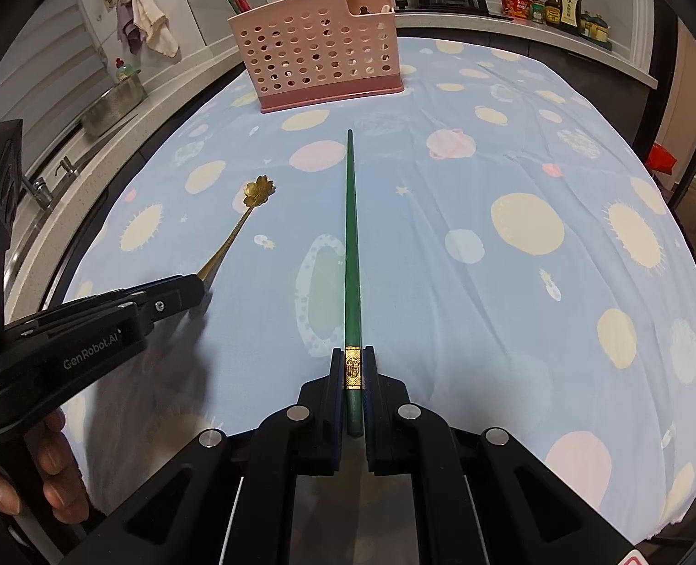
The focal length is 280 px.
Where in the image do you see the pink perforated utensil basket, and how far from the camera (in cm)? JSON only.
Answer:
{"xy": [321, 50], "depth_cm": 23.3}

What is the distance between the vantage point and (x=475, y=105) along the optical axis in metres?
0.235

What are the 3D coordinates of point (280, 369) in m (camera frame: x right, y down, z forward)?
(-0.033, 0.042, 0.131)

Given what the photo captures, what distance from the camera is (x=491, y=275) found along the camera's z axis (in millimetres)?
136

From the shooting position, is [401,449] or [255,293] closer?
[401,449]

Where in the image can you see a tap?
(42, 187)

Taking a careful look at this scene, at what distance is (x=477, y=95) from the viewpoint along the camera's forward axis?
0.817ft

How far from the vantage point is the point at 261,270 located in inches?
6.54

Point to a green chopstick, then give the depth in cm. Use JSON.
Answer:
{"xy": [351, 237], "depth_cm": 16.4}

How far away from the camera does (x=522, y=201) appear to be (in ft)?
0.519

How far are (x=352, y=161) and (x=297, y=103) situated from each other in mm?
166

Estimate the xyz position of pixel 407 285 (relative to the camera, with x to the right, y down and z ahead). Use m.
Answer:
(0.030, 0.002, 0.142)

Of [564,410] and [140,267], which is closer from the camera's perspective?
[564,410]

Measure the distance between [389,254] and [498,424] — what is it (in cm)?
10.3

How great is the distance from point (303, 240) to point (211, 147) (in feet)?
0.720

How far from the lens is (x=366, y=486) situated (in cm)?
9.5

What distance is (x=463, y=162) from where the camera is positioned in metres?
0.186

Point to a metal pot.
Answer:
[110, 104]

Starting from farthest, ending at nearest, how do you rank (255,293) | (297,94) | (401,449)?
1. (297,94)
2. (255,293)
3. (401,449)

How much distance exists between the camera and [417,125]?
0.222 meters

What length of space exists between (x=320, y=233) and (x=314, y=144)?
11.1 cm
